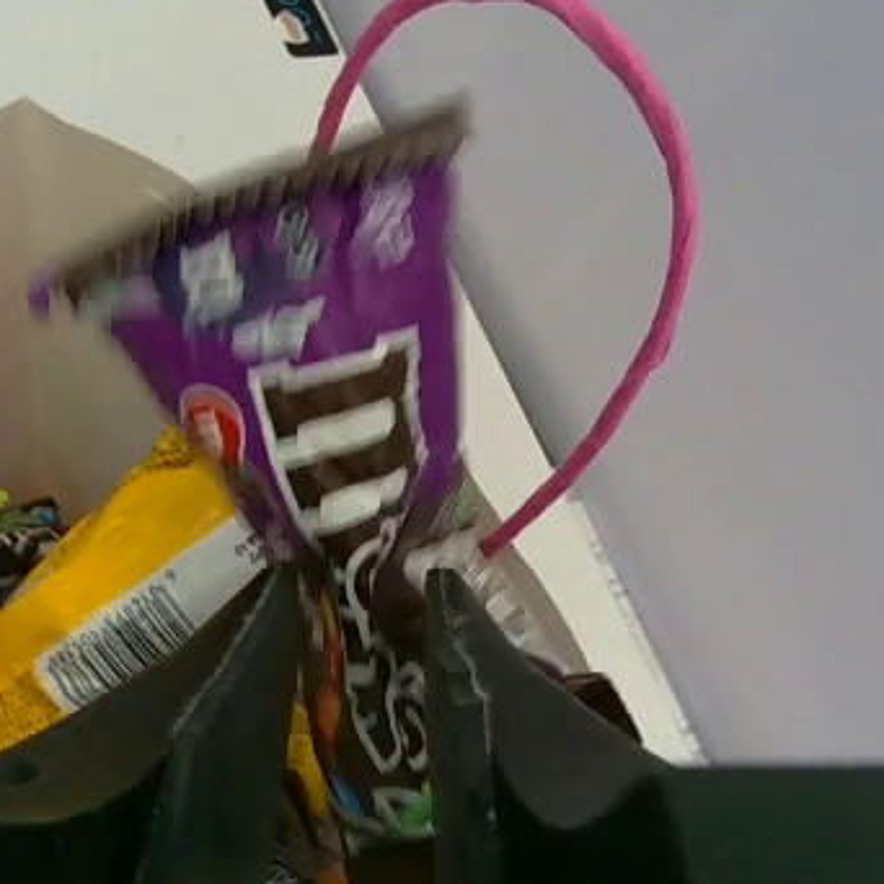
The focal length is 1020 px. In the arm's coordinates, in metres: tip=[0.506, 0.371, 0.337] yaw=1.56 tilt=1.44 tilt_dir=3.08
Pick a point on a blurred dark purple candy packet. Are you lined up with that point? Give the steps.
Blurred dark purple candy packet: at (326, 363)
Spot straight below the gripper: (358, 593)
Error right in the image ≈ -0.016 m
Error up in the image ≈ 0.010 m
Image right, in the arm's axes = (cos(yaw), sin(yaw)) = (cos(1.56), sin(1.56)) = (0.011, 1.000)
Image up, in the arm's axes = (-sin(yaw), cos(yaw)) = (-1.000, 0.011)
Move = error right × image right + error up × image up = -0.016 × (0.011, 1.000) + 0.010 × (-1.000, 0.011) = (-0.010, -0.016) m
Target = tip + move = (0.506, 0.371) + (-0.010, -0.016) = (0.496, 0.355) m
Length of the move = √((-0.010)² + (-0.016)²) = 0.019 m
Lined up (within 0.02 m)? 0.019 < 0.02, so yes
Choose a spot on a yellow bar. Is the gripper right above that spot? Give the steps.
Yellow bar: at (52, 595)
Spot straight below the gripper: (358, 593)
Error right in the image ≈ -0.044 m
Error up in the image ≈ 0.019 m
Image right, in the arm's axes = (cos(yaw), sin(yaw)) = (cos(1.56), sin(1.56)) = (0.011, 1.000)
Image up, in the arm's axes = (-sin(yaw), cos(yaw)) = (-1.000, 0.011)
Move = error right × image right + error up × image up = -0.044 × (0.011, 1.000) + 0.019 × (-1.000, 0.011) = (-0.019, -0.044) m
Target = tip + move = (0.506, 0.371) + (-0.019, -0.044) = (0.487, 0.327) m
Length of the move = √((-0.019)² + (-0.044)²) = 0.048 m
Lined up (within 0.02 m)? 0.048 ≥ 0.02, so no
